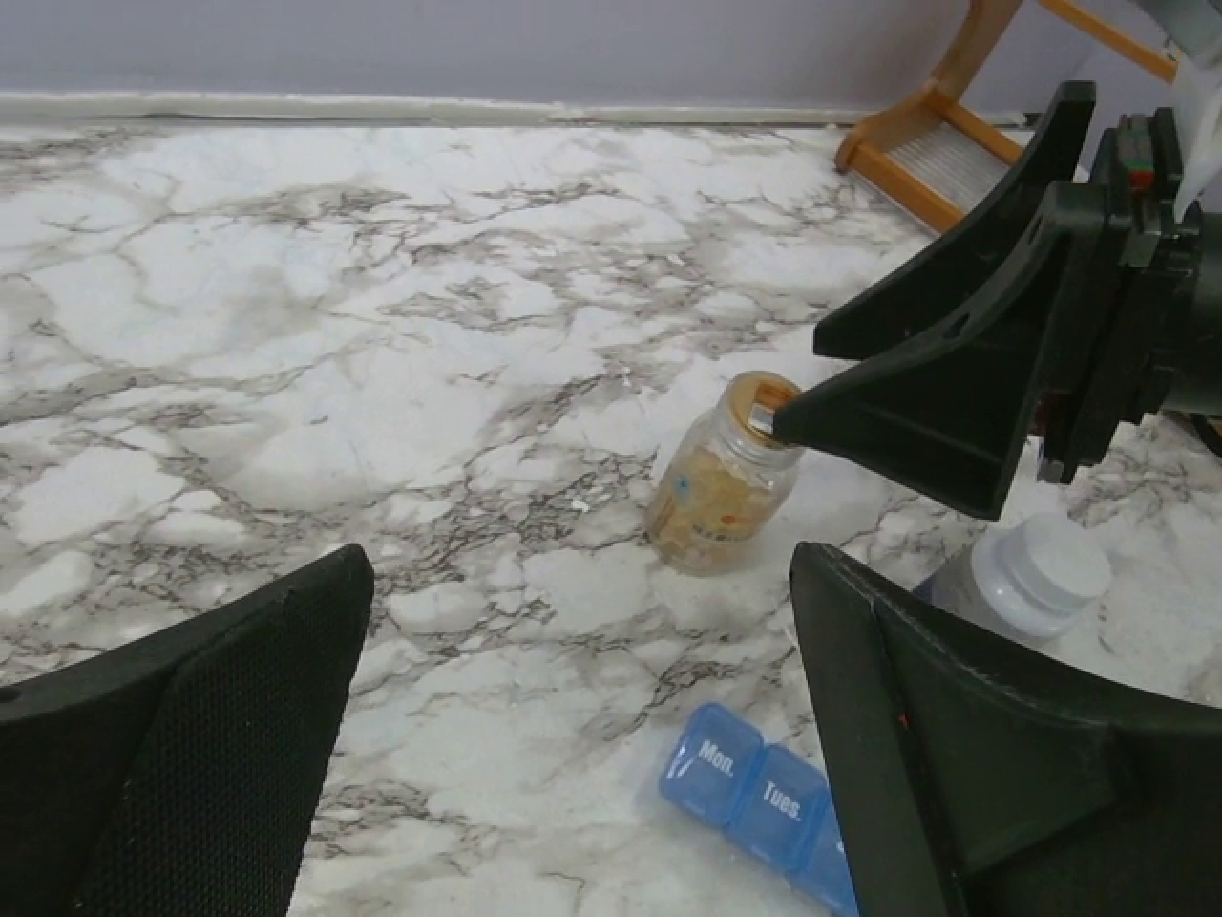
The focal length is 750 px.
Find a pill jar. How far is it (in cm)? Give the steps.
Location: (732, 476)
Edges: (682, 441), (779, 505)
Apparent span = sqrt((779 - 682)^2 + (505 - 441)^2) = 116 px
Real span: about 4.8 cm
Distance from the camera = focal length * real span / apparent span = 750 * 4.8 / 116 = 31.0 cm
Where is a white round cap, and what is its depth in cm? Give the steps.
Location: (1054, 562)
Edges: (1029, 520), (1082, 606)
Apparent span = sqrt((1082 - 1029)^2 + (606 - 520)^2) = 101 px
Real span: about 3.8 cm
Distance from the camera = focal length * real span / apparent span = 750 * 3.8 / 101 = 28.2 cm
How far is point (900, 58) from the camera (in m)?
0.66
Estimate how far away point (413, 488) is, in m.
0.34
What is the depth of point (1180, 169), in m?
0.18
